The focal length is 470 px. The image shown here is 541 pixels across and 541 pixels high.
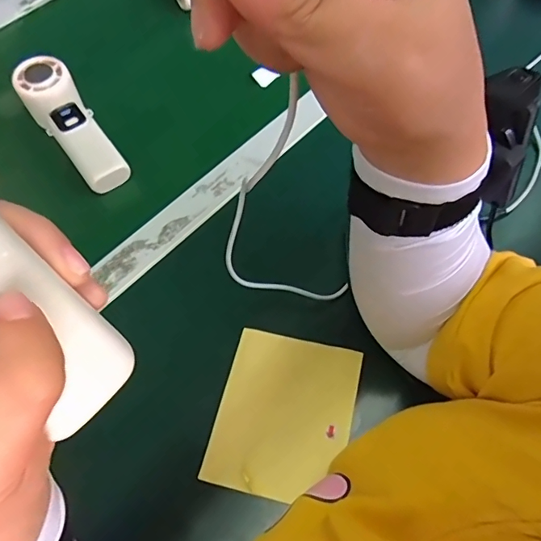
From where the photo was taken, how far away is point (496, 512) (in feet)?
0.641

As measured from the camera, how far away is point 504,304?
262 millimetres

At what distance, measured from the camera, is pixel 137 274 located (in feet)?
1.386

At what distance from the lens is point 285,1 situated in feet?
0.385

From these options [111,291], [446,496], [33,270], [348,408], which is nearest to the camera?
[33,270]

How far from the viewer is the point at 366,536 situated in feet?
0.726

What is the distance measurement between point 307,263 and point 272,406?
116 millimetres

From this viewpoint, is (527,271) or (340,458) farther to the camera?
(340,458)

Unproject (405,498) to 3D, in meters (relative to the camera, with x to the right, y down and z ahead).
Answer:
(0.068, 0.114, 0.230)

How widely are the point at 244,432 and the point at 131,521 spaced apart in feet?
0.586

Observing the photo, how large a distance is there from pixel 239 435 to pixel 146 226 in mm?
219

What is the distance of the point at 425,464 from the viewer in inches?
9.31

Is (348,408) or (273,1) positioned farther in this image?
(348,408)

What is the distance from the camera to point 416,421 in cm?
27.1

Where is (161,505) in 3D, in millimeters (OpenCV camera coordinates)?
(-104, 225, 441)

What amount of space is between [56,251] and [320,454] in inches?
10.05

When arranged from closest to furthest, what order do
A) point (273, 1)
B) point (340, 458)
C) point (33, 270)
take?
point (273, 1) < point (33, 270) < point (340, 458)

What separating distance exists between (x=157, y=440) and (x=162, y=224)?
21.4 cm

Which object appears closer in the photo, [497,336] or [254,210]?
[497,336]

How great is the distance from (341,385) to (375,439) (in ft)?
0.221

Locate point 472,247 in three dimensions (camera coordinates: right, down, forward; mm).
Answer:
(115, -13, 265)

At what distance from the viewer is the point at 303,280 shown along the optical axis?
386mm

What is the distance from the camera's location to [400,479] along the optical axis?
0.241m
